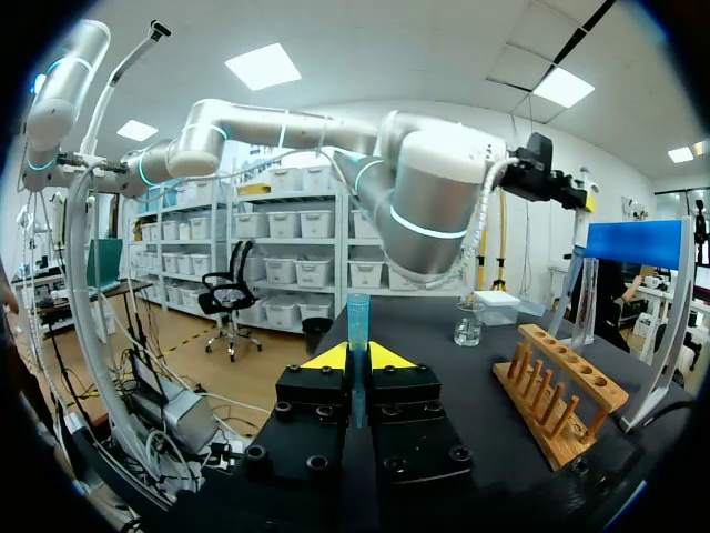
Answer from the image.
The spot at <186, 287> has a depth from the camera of 7.8 feet.
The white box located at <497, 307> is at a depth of 1.7 feet.
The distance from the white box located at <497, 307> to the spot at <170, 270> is 10.9 feet.
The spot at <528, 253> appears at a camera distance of 7.2 feet.
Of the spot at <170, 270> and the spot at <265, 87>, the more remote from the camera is the spot at <170, 270>.
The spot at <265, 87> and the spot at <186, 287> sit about 8.5 feet from each other.
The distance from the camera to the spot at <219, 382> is 4.1 feet.
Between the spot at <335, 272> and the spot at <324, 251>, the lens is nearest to the spot at <335, 272>.
